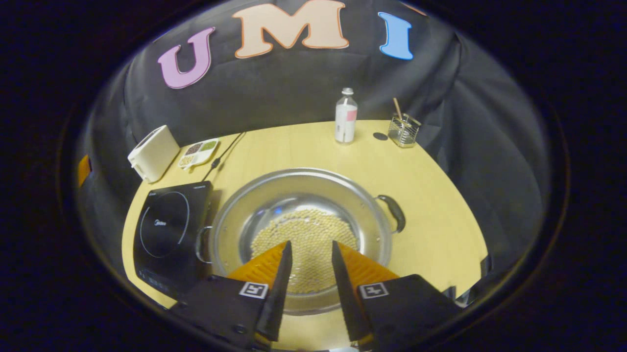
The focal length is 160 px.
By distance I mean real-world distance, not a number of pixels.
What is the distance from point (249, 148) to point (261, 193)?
281mm

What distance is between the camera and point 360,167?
402mm

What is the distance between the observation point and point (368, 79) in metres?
0.45

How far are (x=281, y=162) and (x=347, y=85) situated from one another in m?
0.40

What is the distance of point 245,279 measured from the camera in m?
0.07

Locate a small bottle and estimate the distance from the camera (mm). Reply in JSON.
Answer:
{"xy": [346, 116], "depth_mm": 400}

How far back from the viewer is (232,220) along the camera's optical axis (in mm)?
238

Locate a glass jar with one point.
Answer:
(404, 129)

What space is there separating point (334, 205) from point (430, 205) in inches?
9.82

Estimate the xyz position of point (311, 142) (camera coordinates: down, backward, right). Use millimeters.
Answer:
(-136, -491, -9)

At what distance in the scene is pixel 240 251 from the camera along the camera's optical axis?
0.23 meters

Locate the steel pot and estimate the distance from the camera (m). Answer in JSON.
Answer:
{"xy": [299, 195], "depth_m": 0.305}

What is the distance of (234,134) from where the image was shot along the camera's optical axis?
559 mm

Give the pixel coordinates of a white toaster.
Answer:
(153, 152)

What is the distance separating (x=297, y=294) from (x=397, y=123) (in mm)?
591

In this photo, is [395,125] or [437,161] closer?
[395,125]

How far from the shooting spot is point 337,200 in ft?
0.94

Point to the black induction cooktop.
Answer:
(164,230)

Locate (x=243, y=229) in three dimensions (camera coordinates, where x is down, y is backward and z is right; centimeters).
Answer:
(10.4, -25.7, -13.1)

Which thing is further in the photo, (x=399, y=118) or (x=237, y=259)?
(x=399, y=118)

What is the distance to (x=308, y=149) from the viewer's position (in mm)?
466

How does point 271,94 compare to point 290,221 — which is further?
point 271,94
